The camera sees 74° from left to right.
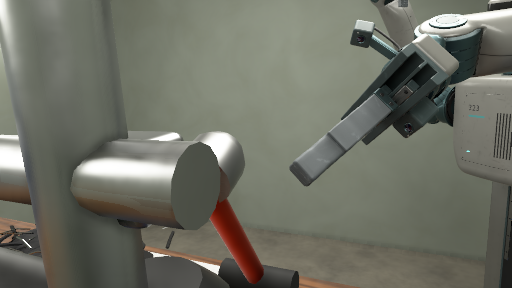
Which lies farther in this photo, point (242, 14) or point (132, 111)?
point (132, 111)

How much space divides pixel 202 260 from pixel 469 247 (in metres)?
1.99

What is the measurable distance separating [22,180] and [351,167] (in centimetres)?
239.5

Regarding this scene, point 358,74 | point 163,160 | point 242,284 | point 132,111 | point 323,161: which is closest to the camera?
point 163,160

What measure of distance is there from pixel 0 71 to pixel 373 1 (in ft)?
8.17

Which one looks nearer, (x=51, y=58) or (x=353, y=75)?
(x=51, y=58)

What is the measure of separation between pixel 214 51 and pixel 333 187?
1394 millimetres

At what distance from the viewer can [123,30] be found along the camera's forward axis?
3008mm

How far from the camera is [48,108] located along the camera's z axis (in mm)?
166

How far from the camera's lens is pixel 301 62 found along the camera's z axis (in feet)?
7.97

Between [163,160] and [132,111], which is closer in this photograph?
[163,160]

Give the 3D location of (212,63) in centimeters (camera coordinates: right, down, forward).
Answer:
(-34.7, -64.1, 271.9)

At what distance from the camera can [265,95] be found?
259.2cm

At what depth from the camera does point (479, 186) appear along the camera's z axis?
2.14 meters

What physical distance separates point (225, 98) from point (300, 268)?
54.73 inches

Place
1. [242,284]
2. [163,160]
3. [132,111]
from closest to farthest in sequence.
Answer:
[163,160] < [242,284] < [132,111]

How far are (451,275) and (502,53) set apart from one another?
2134 mm

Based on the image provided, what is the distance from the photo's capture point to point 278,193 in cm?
272.0

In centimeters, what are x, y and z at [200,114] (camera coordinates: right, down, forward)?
(-46.6, -24.8, 286.4)

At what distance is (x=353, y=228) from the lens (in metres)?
2.53

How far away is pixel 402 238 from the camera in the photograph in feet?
7.86

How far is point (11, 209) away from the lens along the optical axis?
96.82 inches

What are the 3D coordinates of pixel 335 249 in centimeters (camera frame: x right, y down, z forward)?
(57.4, 76.2, 246.5)
